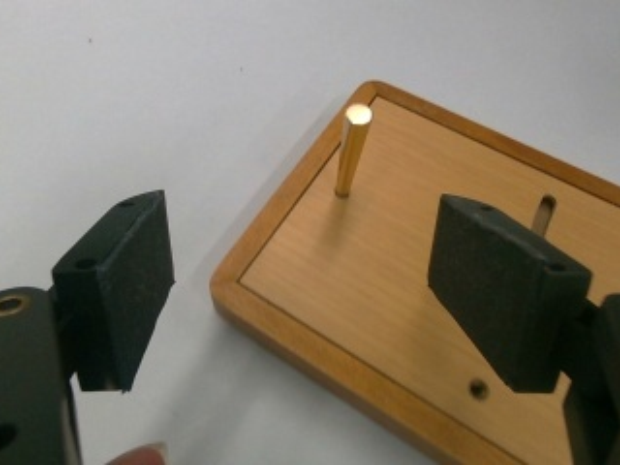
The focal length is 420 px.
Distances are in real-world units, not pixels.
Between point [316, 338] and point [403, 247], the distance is 4 centimetres.
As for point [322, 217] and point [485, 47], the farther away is point [485, 47].
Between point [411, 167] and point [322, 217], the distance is 4 centimetres.
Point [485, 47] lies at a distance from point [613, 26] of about 8 centimetres.
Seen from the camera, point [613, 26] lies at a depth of 26 centimetres.
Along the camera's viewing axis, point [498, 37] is 24 centimetres out.
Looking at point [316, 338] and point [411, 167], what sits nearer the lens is point [316, 338].
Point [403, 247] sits 15 centimetres from the camera.
